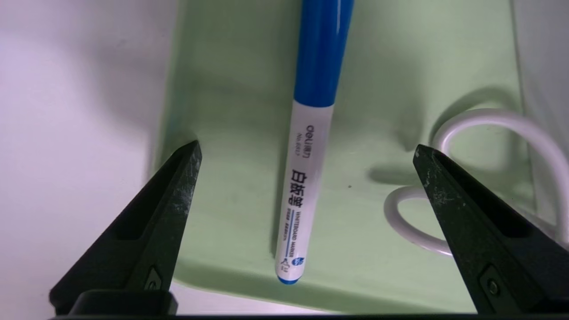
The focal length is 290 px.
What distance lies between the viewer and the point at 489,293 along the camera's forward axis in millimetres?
78

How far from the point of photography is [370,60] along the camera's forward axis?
0.358 feet

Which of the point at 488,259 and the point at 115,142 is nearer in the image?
the point at 488,259

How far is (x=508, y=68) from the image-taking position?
0.113 metres

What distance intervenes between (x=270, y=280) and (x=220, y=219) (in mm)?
58

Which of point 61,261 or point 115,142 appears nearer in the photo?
point 115,142

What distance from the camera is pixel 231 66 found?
0.108 meters

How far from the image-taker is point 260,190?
14.1cm

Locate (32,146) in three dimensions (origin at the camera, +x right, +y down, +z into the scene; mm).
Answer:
(-111, -7, 125)

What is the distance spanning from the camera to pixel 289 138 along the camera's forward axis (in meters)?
0.115

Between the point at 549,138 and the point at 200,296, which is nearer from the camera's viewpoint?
the point at 549,138

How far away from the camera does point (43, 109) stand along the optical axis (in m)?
0.116

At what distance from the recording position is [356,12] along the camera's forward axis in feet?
0.327

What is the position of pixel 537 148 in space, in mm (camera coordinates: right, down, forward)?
(100, -5, 112)

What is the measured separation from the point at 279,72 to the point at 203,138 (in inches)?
1.72

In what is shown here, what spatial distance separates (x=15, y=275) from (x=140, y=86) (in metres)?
0.156

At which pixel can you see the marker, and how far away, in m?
[311, 110], 0.103 m

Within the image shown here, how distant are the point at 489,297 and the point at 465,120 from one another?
69mm
